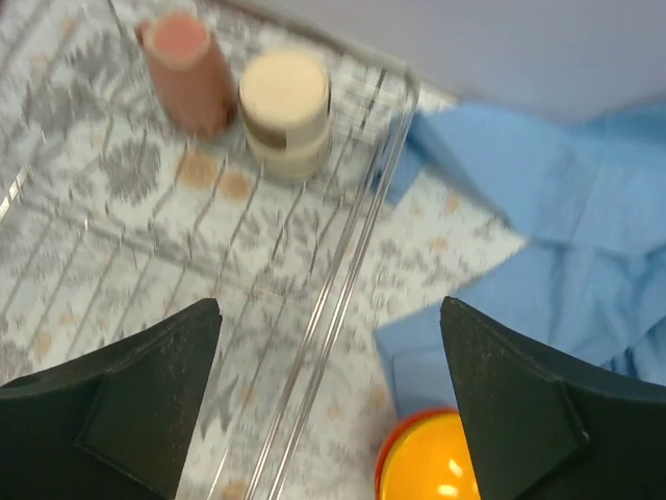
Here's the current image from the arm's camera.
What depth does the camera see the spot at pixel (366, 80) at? 16.5 in
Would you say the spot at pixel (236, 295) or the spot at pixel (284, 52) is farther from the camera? the spot at pixel (236, 295)
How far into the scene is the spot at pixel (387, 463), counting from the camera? 11.5 in
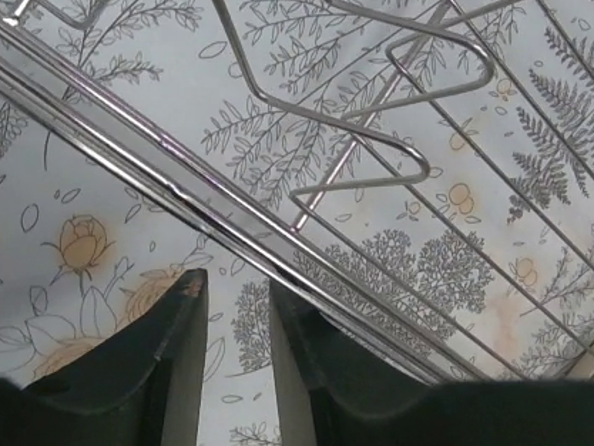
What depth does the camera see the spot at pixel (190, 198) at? 8.0 in
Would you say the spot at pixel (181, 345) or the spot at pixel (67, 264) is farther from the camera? the spot at pixel (67, 264)
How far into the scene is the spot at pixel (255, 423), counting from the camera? 9.3 in
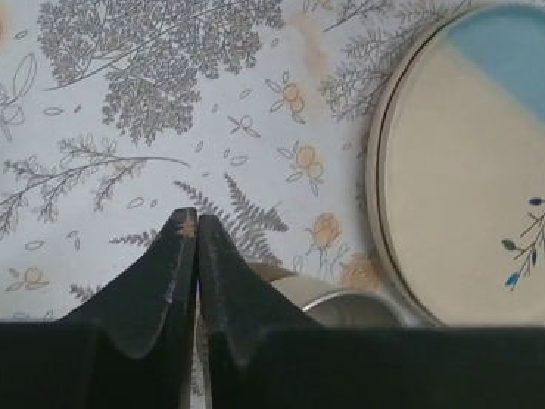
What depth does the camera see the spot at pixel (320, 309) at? 9.7 in
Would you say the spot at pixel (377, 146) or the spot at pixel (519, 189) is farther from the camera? the spot at pixel (519, 189)
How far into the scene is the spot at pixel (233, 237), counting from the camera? 12.2 in
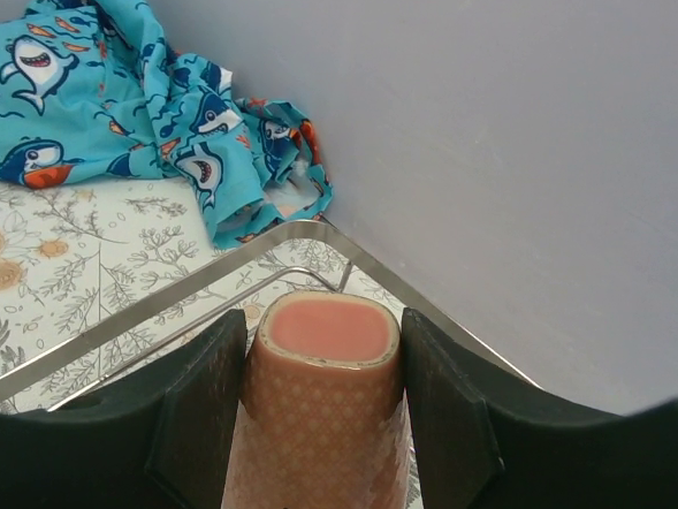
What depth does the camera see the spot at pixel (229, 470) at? 5.1 in
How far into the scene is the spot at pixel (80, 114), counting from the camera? 16.0 in
